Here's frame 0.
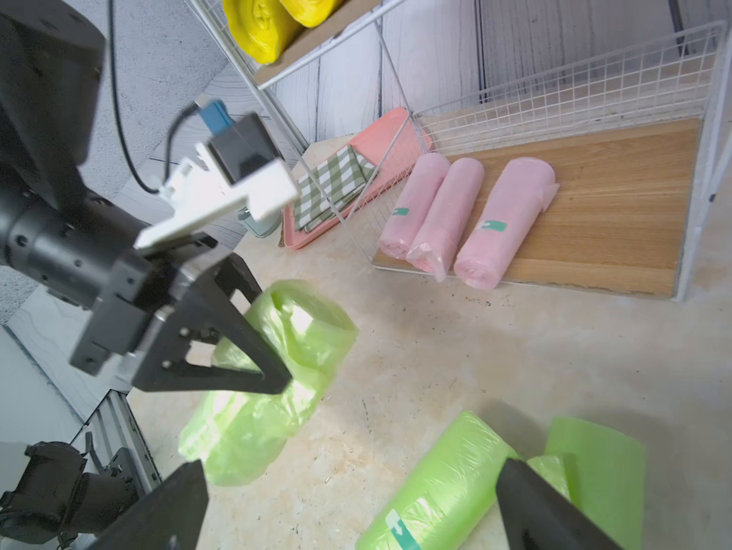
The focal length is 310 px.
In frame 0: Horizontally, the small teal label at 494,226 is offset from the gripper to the right.
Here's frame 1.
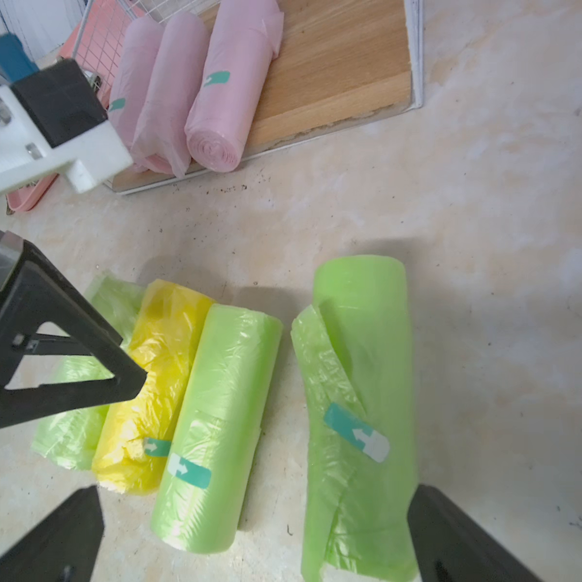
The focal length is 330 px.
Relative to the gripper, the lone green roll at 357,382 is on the right.
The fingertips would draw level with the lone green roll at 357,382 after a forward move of 5.4 centimeters.
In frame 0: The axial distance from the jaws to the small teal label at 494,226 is 21.8 centimeters.
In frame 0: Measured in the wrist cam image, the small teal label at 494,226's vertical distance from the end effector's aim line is 1.1 centimeters up.
